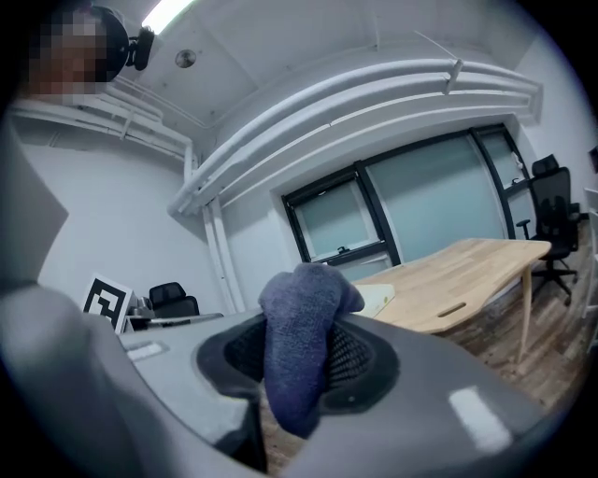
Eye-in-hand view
**Question:** How far away does the spot at pixel <304, 127> sit from the point where this was shot?
**Answer:** 95 cm.

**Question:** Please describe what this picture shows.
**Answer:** A wide-angle view of an office-like room shows a gripper holding a bluish-grey fabric item, with a wooden table, black office chairs, dark-framed windows and white pipes beyond it.

**Question:** How far away does the slab seen at <377, 299> sit from the point where this was shot?
**Answer:** 54 cm.

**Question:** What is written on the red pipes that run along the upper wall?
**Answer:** The pipes are white, not red.

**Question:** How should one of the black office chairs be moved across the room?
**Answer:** Roll it gently on its casters.

